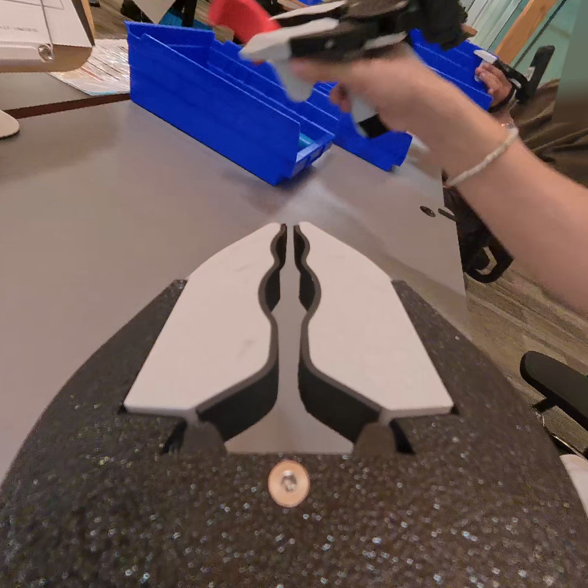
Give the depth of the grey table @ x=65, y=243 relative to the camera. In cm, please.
27.6 centimeters
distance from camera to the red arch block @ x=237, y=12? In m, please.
0.275 meters
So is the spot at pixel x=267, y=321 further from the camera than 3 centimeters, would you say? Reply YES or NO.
YES
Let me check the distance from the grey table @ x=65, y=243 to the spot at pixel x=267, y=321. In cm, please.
27.3 centimeters
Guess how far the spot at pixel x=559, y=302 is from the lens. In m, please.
2.523 meters
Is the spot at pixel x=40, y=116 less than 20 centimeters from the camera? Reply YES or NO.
NO
